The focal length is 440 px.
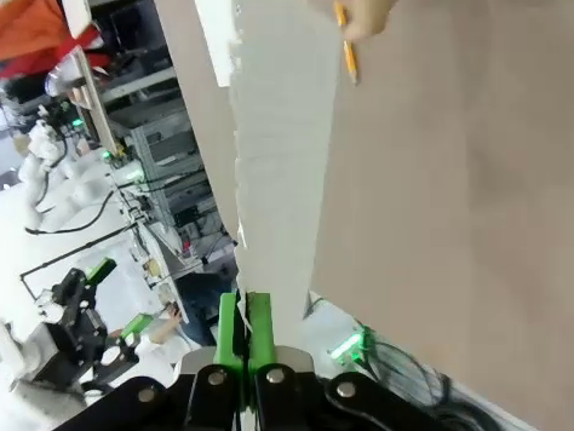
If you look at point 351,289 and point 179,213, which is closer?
point 351,289

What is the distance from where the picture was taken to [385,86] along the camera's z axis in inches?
15.45

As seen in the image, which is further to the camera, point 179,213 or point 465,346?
point 179,213

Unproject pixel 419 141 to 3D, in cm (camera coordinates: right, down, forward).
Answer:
(12.2, -6.7, 38.8)

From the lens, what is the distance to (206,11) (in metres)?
0.610

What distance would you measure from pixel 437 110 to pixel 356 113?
110 mm

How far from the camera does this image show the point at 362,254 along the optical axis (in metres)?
0.554

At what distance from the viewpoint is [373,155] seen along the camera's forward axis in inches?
17.86

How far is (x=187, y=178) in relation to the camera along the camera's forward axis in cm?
257.1

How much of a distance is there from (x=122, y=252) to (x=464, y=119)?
122.95 inches

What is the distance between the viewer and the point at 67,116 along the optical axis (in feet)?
7.601

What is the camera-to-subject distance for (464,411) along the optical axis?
70.9 cm

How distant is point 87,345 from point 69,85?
2.001 metres

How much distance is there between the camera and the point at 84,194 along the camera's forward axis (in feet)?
7.635

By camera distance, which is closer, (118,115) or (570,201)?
(570,201)

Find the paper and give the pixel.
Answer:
[281,139]

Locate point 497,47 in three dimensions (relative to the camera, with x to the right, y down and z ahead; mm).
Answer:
(153, -118, 277)

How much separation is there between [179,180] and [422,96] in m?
2.304
